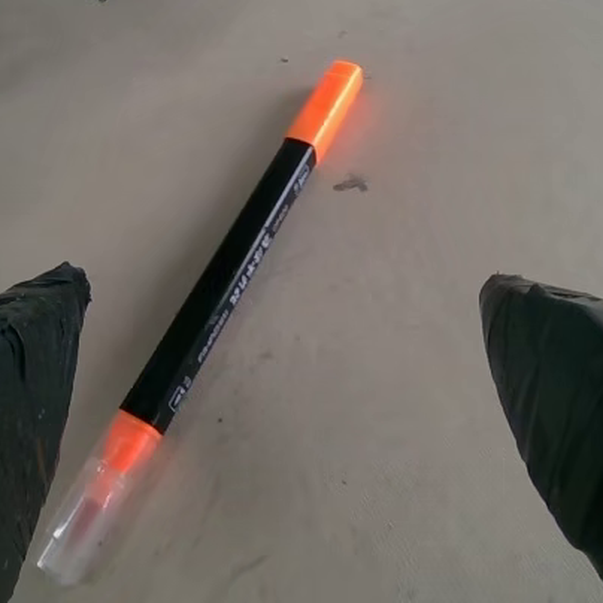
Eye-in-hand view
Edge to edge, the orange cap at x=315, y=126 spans 1.1 centimeters.
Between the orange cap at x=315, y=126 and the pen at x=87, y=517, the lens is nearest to the pen.
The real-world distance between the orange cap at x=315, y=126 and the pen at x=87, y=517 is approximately 11.3 centimeters.
